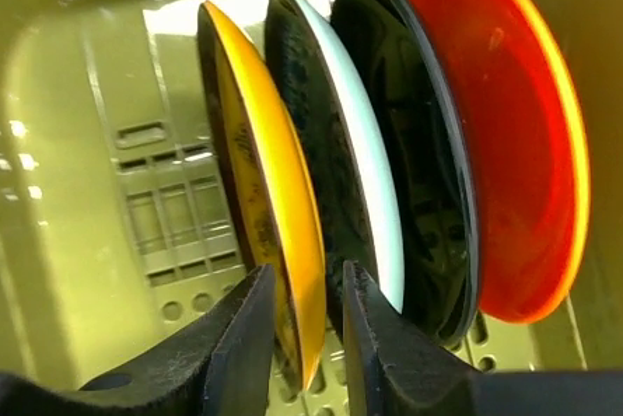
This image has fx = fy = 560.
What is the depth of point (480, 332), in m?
0.304
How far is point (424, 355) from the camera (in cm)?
8.5
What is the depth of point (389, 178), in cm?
15.3
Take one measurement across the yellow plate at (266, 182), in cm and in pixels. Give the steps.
Real span ≈ 11.3 cm
Edges: (223, 13), (315, 370)
Span in pixels = sqrt((315 - 223)^2 + (370 - 13)^2) = 369 px
